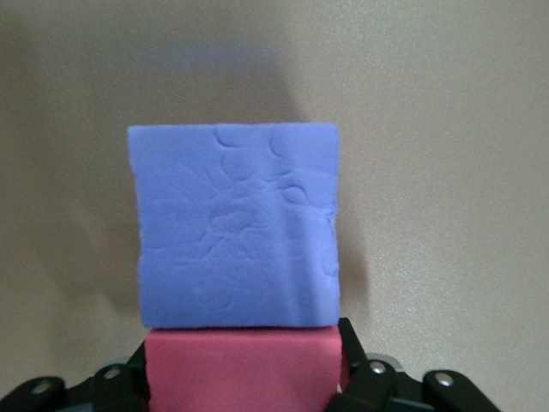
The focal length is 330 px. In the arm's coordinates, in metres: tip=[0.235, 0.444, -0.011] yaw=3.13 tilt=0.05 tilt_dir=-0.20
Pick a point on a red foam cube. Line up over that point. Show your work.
Red foam cube: pixel (244, 370)
Going straight down, the gripper lands at: (254, 328)
Gap right in the picture ≈ 0.004 m
Gap up in the picture ≈ 0.018 m, ignoring height (the point only appears below the landing spot because of the viewpoint)
Picture right, in the arm's axes = (cos(yaw), sin(yaw)) = (cos(3.13), sin(3.13)) = (-1.000, 0.012)
Picture up, in the arm's axes = (-sin(yaw), cos(yaw)) = (-0.012, -1.000)
Move = gap right × picture right + gap up × picture up = 0.004 × (-1.000, 0.012) + 0.018 × (-0.012, -1.000) = (-0.004, -0.018) m
New position = tip + move = (0.235, 0.444) + (-0.004, -0.018) = (0.231, 0.426) m
Distance to move = √((-0.004)² + (-0.018)²) = 0.018 m
Already lined up (within 0.02 m)? 0.018 < 0.02, so yes
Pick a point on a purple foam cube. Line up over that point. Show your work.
Purple foam cube: pixel (237, 227)
Going straight down, the gripper lands at: (254, 328)
Gap right in the picture ≈ 0.003 m
Gap up in the picture ≈ 0.061 m
Picture right, in the arm's axes = (cos(yaw), sin(yaw)) = (cos(3.13), sin(3.13)) = (-1.000, 0.012)
Picture up, in the arm's axes = (-sin(yaw), cos(yaw)) = (-0.012, -1.000)
Move = gap right × picture right + gap up × picture up = 0.003 × (-1.000, 0.012) + 0.061 × (-0.012, -1.000) = (-0.004, -0.061) m
New position = tip + move = (0.235, 0.444) + (-0.004, -0.061) = (0.231, 0.383) m
Distance to move = √((-0.004)² + (-0.061)²) = 0.061 m
Already lined up (within 0.02 m)? 0.061 ≥ 0.02, so no
